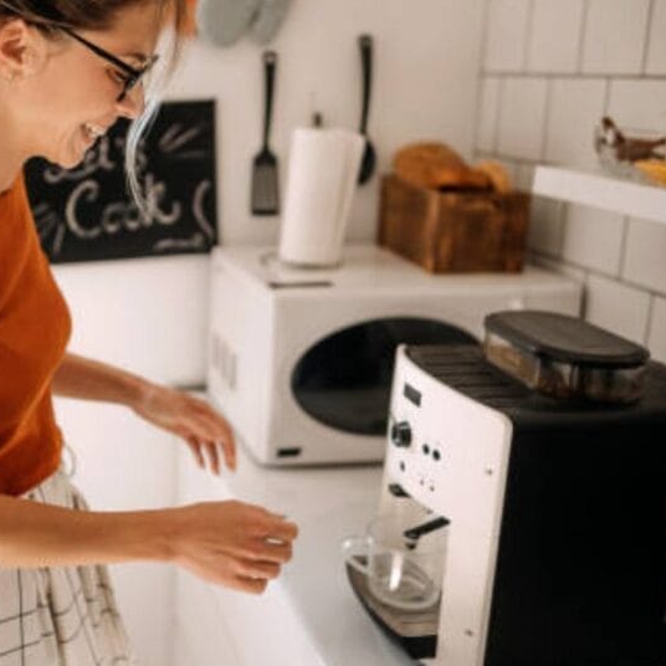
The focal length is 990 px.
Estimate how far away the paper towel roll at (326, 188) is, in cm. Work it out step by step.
Edges: (328, 127), (305, 267)
Real size ≈ 22.3 cm
Size in pixels = √((328 − 305)² + (267 − 127)²) = 142 px
Depth = focal length × real size ÷ size in pixels = 990 × 22.3 ÷ 142 = 155.5 cm
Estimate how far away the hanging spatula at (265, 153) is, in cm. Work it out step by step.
Edges: (265, 49), (264, 216)
Real size ≈ 29.5 cm
Size in pixels = √((265 − 264)² + (216 − 49)²) = 167 px
Depth = focal length × real size ÷ size in pixels = 990 × 29.5 ÷ 167 = 174.9 cm
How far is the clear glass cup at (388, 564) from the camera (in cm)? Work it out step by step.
Edges: (344, 541), (438, 601)
Real size ≈ 12.6 cm
Size in pixels = √((438 − 344)² + (601 − 541)²) = 112 px
Depth = focal length × real size ÷ size in pixels = 990 × 12.6 ÷ 112 = 111.4 cm
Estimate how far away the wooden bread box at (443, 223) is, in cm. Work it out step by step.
Edges: (378, 219), (527, 238)
Real size ≈ 23.6 cm
Size in pixels = √((527 − 378)² + (238 − 219)²) = 150 px
Depth = focal length × real size ÷ size in pixels = 990 × 23.6 ÷ 150 = 155.8 cm
